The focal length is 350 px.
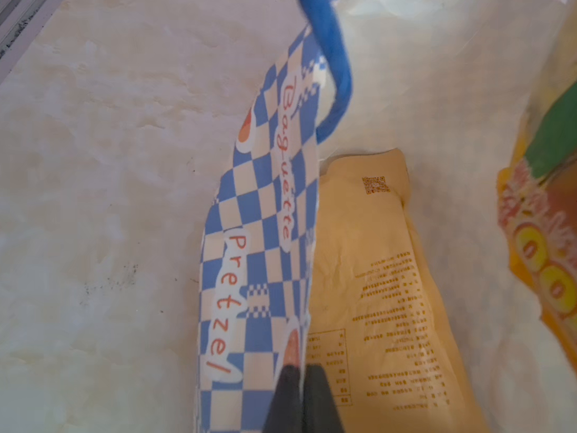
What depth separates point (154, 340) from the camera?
310 millimetres

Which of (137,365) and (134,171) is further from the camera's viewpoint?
(134,171)

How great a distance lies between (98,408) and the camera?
28.5cm

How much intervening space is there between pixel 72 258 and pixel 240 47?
0.292 m

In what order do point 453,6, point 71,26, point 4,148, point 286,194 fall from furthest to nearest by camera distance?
point 71,26 > point 4,148 > point 453,6 > point 286,194

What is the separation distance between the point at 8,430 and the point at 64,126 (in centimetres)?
23.1

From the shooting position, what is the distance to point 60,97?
34.3 centimetres

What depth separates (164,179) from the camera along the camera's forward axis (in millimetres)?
353

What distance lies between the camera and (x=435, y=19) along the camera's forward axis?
0.164m

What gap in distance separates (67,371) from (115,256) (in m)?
0.086

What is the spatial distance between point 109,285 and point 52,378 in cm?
6.9

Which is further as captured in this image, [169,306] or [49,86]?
[49,86]

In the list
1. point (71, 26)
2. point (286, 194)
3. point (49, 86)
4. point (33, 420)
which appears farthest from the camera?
point (71, 26)

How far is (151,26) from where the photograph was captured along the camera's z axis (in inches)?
15.80

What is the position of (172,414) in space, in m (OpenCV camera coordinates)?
(-0.091, 0.146, 0.300)

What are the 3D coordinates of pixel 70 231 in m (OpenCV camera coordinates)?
(-0.186, 0.011, 0.313)

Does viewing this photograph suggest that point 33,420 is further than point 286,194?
Yes

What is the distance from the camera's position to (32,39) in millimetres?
353

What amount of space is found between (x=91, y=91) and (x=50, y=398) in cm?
25.5

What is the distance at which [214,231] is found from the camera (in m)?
0.170

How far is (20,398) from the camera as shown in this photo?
272mm

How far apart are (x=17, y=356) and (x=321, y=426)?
0.968 ft

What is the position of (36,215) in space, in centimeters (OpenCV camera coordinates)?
(-21.2, -0.2, 30.8)
